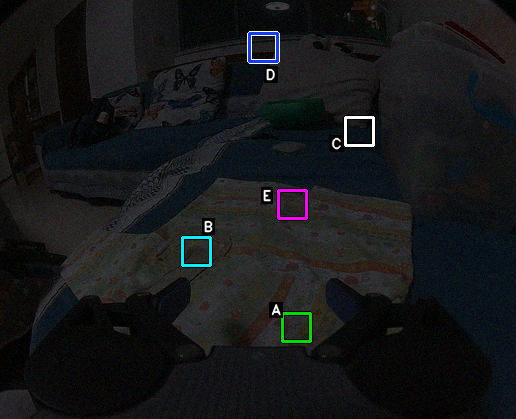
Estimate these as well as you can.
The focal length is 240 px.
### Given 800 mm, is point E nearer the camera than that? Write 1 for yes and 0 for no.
1

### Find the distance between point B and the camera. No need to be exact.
275 mm

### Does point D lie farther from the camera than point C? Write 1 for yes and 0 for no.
1

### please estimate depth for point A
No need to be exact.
172 mm

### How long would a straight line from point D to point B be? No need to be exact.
2123 mm

